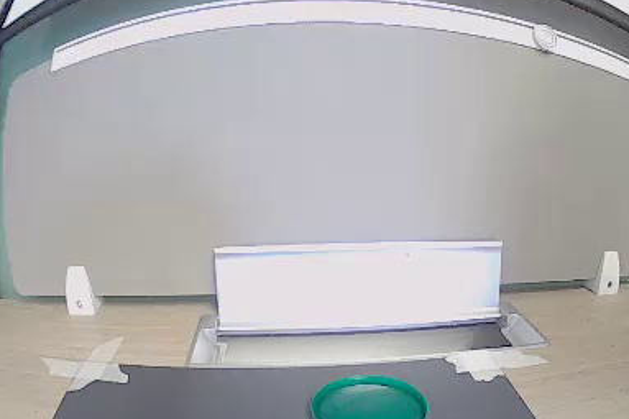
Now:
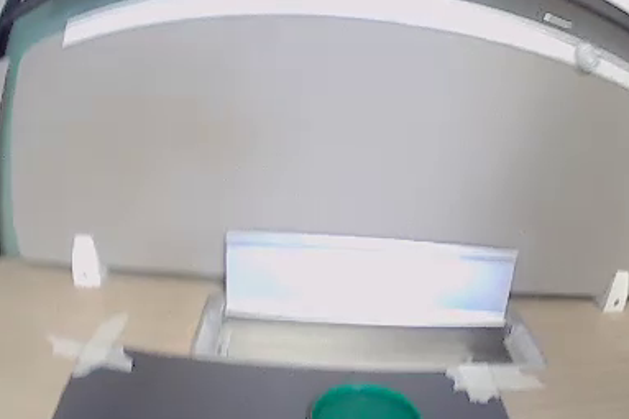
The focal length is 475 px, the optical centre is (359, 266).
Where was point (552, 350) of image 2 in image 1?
[552, 331]
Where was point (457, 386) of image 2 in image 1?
[459, 369]
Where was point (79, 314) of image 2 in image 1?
[75, 338]
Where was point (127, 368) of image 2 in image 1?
[123, 380]
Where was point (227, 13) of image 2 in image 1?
[201, 36]
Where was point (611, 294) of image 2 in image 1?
[603, 277]
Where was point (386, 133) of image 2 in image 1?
[360, 136]
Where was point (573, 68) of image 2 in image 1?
[534, 50]
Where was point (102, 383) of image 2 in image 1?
[98, 394]
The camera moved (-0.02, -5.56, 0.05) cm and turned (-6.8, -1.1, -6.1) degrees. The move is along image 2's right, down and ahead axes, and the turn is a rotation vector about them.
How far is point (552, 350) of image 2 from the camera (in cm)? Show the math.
In image 1: (552, 331)
Lens distortion: too large to triangulate
Depth: about 46.5 cm
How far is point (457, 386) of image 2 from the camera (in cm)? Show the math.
In image 1: (459, 369)
Lens distortion: too large to triangulate
Depth: about 39.9 cm
